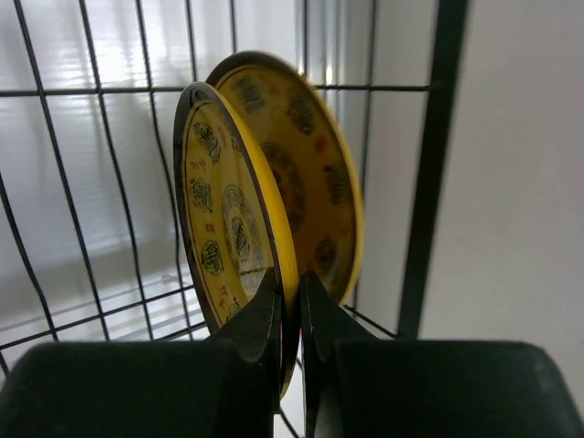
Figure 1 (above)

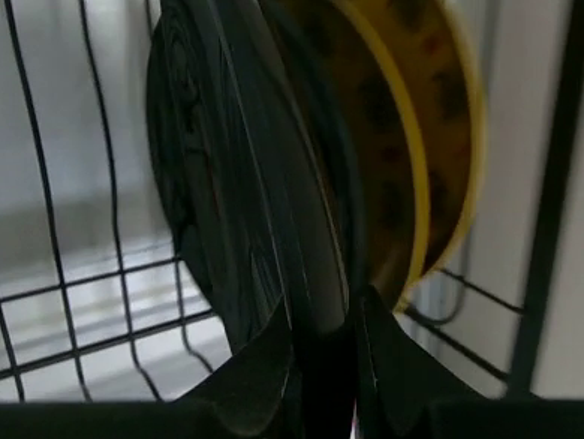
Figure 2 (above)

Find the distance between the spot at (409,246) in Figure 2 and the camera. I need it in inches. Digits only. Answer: 7.8
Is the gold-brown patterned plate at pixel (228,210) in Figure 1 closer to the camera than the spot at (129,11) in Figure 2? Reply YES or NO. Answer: YES
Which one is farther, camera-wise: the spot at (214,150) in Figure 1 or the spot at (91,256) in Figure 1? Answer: spot at (91,256) in Figure 1
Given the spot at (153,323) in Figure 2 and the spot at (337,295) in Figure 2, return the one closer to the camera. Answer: spot at (337,295) in Figure 2
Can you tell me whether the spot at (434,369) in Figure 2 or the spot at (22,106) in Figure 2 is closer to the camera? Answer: spot at (434,369) in Figure 2
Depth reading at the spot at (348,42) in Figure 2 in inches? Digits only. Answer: 7.8
